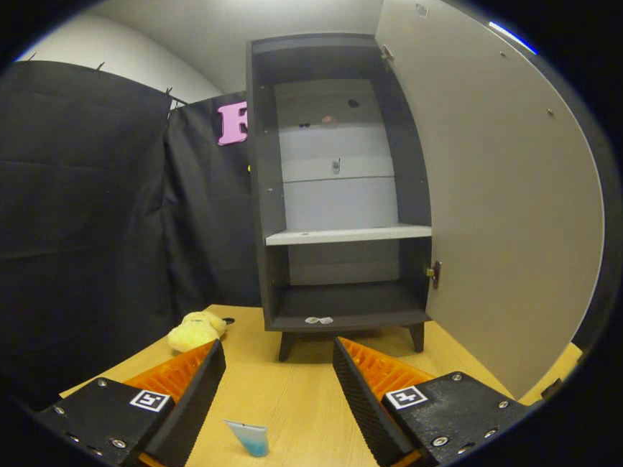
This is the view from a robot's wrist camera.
Is the yellow plush toy seen at <196, 330> at a shallower depth than the cabinet seen at <344, 192>? -> yes
Report the depth value at the wooden table seen at <290, 399>. [mm] A rough figure will do. Number only. -> 304
Could you tell me how far apart the cabinet seen at <344, 192> and the spot at <91, 247> really are (mm)? A rough figure will do. Number only. -> 966
How far is the wooden table seen at <290, 399> located from the yellow plush toy seen at <196, 330> (mm)? A rough figure will do. Number only. -> 278
Under 300 mm from the camera, the spot at <91, 247>? -> no
what is distance of the spot at <85, 249> to the camera
[mm] A rough figure will do. Number only. -> 584
